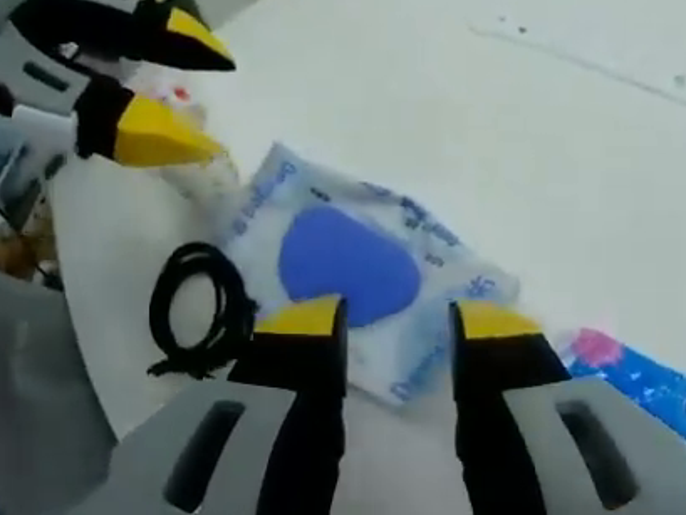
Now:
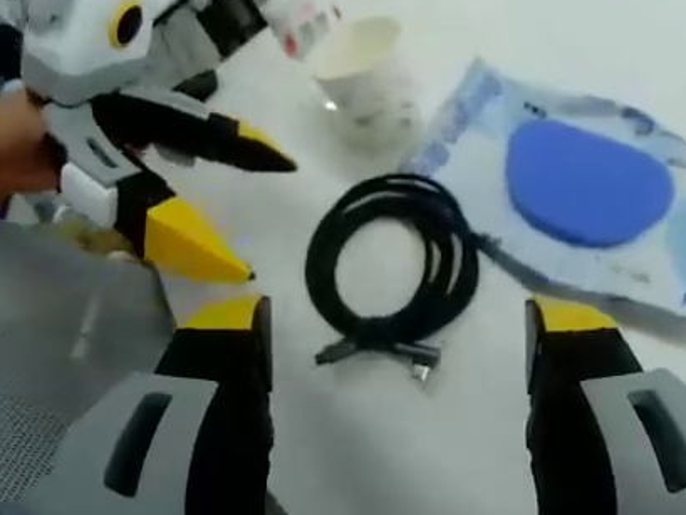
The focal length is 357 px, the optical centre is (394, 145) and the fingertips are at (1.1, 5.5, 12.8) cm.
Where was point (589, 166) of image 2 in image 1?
[346, 255]
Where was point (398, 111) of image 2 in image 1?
[211, 187]
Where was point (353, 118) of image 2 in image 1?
[180, 190]
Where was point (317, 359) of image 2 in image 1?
[148, 372]
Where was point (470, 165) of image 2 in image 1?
[258, 241]
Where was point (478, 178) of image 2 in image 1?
[261, 254]
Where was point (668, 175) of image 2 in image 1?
[417, 271]
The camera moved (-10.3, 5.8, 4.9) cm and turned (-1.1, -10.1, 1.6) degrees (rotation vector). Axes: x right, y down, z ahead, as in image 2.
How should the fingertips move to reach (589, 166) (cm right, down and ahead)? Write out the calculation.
Same point in image 1: (346, 255)
Lens distortion: too large to triangulate
Depth ≈ 18.6 cm
Right of the camera ≈ 11.4 cm
Down from the camera ≈ 1.2 cm
Offset = (right, down, depth) - fingertips = (11.4, 1.2, 18.6) - (1.1, 5.5, 12.8) = (10.3, -4.3, 5.8) cm
Between the fingers? no
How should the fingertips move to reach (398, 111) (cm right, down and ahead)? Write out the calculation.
Same point in image 1: (211, 187)
Lens distortion: too large to triangulate
Depth ≈ 24.2 cm
Right of the camera = (x - centre x) × depth / focal length = (398 - 394) × 24.2 / 357 = 0.3 cm
Down from the camera = (y - centre y) × depth / focal length = (111 - 145) × 24.2 / 357 = -2.3 cm
Offset = (right, down, depth) - fingertips = (0.3, -2.3, 24.2) - (1.1, 5.5, 12.8) = (-0.8, -7.8, 11.4) cm
Between the fingers? no
